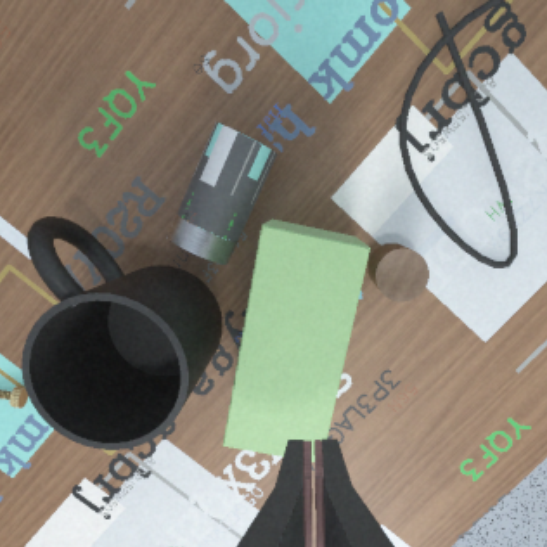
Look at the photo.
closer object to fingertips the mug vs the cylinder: cylinder
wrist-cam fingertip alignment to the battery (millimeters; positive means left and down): +42, -72
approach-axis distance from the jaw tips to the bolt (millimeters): 156
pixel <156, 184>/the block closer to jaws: block
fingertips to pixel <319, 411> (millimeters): 98
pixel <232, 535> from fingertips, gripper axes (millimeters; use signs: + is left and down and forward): +49, +133, +168
